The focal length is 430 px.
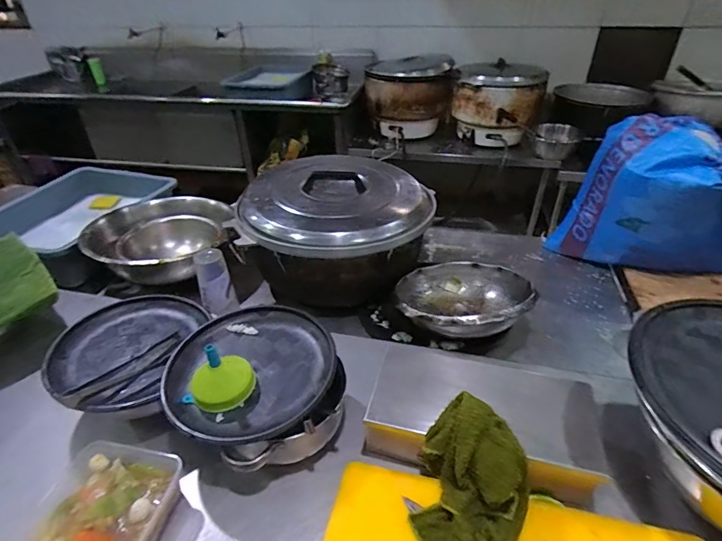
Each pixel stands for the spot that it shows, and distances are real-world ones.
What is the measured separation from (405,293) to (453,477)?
52.0cm

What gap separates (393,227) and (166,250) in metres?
0.698

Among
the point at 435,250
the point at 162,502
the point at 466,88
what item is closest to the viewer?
the point at 162,502

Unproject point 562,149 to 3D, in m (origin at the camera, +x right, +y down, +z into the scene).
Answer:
(1.187, -0.712, 2.526)

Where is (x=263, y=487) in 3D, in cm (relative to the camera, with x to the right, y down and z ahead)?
(-13.6, 30.3, 60.0)

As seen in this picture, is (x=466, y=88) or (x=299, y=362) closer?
(x=299, y=362)

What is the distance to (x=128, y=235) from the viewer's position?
4.027 ft

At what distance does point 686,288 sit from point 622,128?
43.7 centimetres

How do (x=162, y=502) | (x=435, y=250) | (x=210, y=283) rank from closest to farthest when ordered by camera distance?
1. (x=162, y=502)
2. (x=210, y=283)
3. (x=435, y=250)

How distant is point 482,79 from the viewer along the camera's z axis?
7.862 ft

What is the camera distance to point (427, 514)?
0.530 m

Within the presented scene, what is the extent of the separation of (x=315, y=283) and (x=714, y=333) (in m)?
0.818

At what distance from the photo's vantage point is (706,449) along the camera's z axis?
471 mm

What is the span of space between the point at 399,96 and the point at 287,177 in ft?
5.613

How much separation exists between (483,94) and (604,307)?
1.738 metres

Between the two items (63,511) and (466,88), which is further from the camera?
(466,88)

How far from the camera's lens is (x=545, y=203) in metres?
2.710

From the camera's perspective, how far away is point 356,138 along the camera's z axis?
9.344 ft

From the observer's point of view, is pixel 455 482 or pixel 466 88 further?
pixel 466 88

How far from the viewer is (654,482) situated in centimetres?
60.2

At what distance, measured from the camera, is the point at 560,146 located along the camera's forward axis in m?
2.529

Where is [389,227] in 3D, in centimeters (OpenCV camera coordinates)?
(6.3, -9.7, 96.2)

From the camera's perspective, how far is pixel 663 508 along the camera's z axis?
0.584 meters
